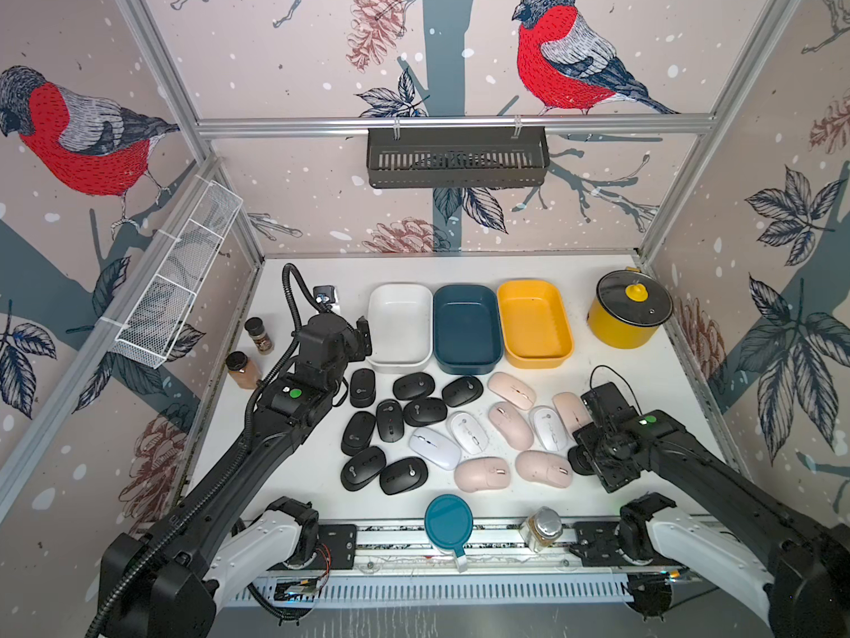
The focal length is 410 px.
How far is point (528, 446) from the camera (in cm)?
86.2
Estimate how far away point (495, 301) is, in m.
1.040
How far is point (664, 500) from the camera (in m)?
0.668
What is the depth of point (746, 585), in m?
0.479
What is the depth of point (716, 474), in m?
0.512
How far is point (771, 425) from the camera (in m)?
0.799
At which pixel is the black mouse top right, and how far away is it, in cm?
(465, 390), 92.1 cm
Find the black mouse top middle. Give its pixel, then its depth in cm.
(416, 384), 93.2 cm
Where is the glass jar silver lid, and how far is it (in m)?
(540, 530), 0.671 m
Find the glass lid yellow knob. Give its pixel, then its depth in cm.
(636, 296), 95.2 cm
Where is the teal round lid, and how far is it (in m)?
(449, 519), 0.706 m
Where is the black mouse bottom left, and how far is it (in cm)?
(373, 459), 82.4 cm
